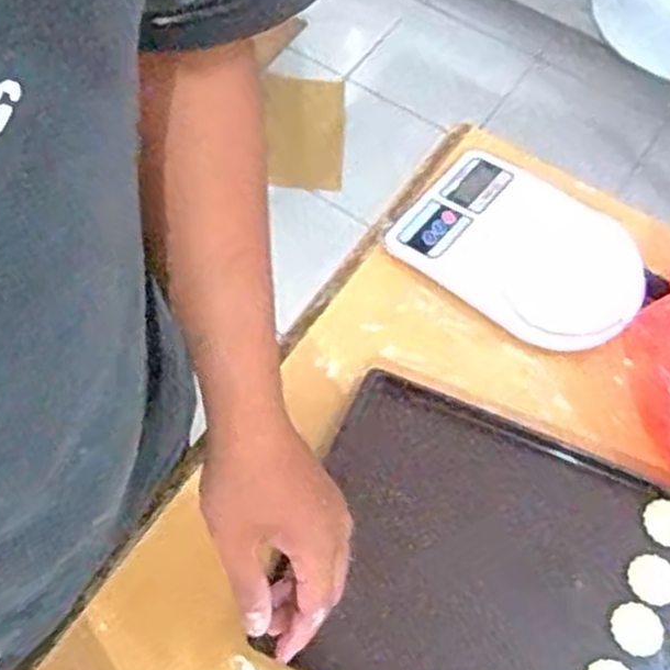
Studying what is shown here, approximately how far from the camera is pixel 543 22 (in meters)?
1.914

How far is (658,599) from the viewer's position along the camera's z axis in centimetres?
65.1

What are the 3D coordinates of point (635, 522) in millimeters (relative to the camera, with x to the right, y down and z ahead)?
(221, 141, 682)

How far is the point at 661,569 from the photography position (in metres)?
0.663

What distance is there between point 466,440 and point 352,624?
170mm

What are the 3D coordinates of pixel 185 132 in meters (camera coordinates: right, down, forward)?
(-0.076, -0.101, 0.435)

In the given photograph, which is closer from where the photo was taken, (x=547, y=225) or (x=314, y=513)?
(x=314, y=513)

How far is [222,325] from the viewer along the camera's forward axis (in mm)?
474

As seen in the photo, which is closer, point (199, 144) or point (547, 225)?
point (199, 144)

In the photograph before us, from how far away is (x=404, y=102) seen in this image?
1986mm

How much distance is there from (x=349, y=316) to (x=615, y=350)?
214mm

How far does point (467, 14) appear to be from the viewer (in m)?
1.955

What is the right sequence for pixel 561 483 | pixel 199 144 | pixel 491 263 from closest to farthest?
pixel 199 144
pixel 561 483
pixel 491 263

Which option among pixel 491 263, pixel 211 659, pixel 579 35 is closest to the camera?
pixel 211 659

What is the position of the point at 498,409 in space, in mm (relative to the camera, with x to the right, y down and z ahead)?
(128, 60, 722)

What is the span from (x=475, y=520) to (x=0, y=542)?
403 millimetres

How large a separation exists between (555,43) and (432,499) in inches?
58.18

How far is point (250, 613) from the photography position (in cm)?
50.6

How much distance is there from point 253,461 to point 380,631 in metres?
0.215

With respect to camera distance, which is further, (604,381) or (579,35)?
(579,35)

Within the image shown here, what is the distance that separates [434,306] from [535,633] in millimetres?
267

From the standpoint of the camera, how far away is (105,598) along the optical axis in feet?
1.980

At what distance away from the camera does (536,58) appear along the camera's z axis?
1.930m
